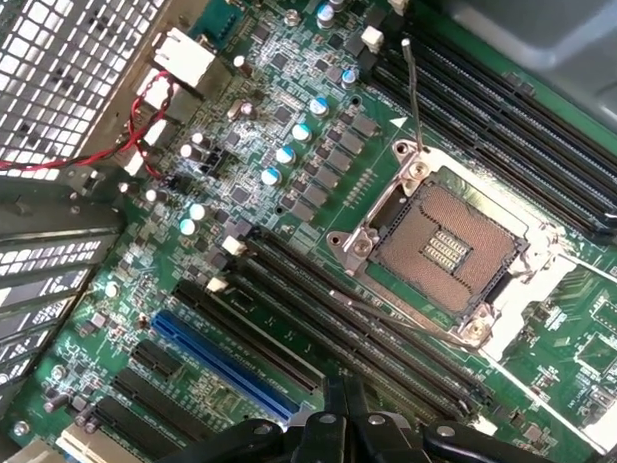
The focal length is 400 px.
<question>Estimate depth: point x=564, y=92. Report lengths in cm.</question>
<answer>18.4 centimetres.</answer>
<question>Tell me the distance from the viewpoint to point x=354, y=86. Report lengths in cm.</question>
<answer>19.7 centimetres.</answer>
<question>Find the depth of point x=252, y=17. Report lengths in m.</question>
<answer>0.200 metres.</answer>
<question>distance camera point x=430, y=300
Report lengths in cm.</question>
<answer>19.7 centimetres.</answer>
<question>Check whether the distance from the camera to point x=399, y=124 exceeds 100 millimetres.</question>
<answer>Yes.</answer>
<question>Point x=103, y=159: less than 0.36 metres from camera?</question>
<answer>Yes.</answer>
